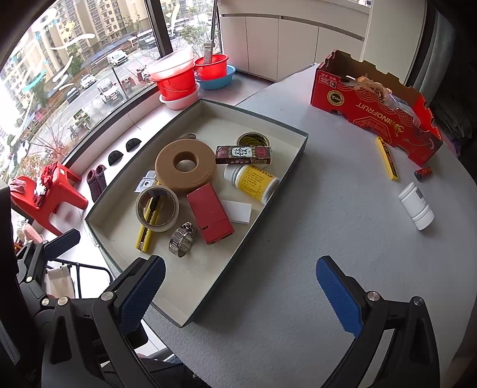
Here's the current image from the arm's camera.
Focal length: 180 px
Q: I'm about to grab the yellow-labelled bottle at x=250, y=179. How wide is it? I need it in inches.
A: Somewhere near 1.2 inches.
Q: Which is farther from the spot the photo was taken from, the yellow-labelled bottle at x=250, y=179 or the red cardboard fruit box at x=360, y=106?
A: Looks like the red cardboard fruit box.
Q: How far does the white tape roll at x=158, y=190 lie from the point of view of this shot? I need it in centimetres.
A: 19.8 centimetres or so.
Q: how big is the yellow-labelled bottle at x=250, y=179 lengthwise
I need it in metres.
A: 0.063 metres or so.
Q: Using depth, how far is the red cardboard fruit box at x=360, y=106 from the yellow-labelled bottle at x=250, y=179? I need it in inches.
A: Looks like 10.4 inches.
